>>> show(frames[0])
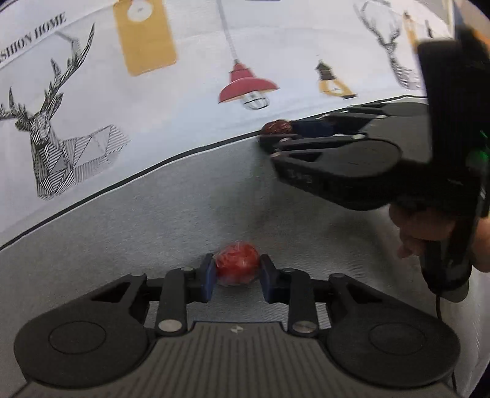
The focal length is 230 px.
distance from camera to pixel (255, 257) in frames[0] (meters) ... 0.140
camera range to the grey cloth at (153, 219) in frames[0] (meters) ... 0.176
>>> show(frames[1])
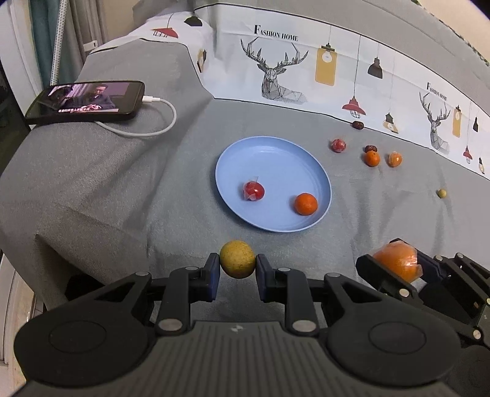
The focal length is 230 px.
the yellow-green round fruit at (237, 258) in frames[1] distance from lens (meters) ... 0.137
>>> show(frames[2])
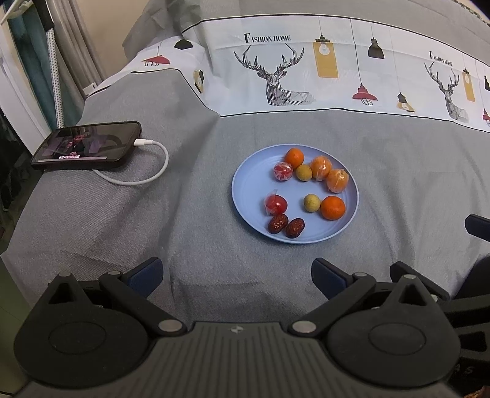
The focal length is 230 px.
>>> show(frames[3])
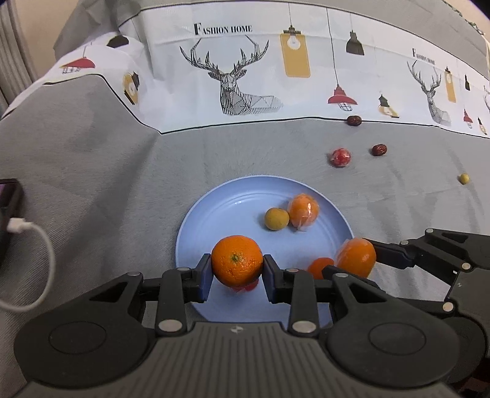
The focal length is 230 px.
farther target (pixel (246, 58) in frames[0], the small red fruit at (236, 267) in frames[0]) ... pixel (246, 58) in frames[0]
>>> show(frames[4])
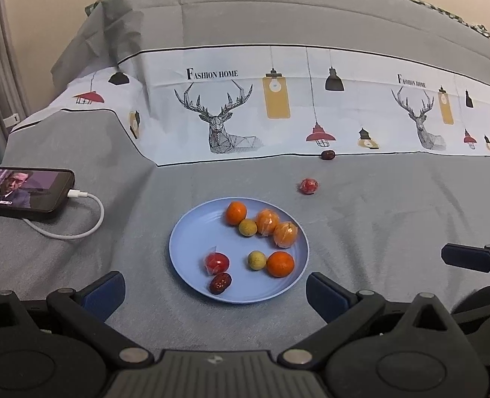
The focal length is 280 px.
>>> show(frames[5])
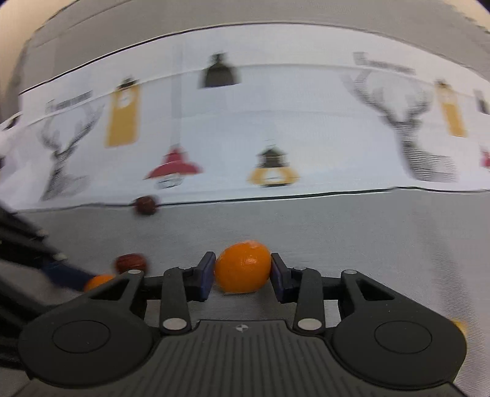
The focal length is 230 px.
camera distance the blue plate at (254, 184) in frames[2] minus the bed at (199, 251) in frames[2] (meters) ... 0.066
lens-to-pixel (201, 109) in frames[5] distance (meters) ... 0.312
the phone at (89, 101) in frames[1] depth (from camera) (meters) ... 0.209
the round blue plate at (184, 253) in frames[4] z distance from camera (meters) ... 0.383
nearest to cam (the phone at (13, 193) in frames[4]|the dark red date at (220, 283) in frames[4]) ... phone
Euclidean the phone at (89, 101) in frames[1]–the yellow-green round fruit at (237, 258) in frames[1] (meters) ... 0.249
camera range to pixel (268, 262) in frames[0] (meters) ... 0.128
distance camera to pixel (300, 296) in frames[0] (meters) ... 0.079
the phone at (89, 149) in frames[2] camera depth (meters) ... 0.220
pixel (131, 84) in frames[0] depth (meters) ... 0.208
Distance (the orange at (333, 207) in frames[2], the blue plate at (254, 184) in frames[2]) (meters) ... 0.131
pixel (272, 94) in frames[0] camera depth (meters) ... 0.255
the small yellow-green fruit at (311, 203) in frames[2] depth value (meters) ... 0.320
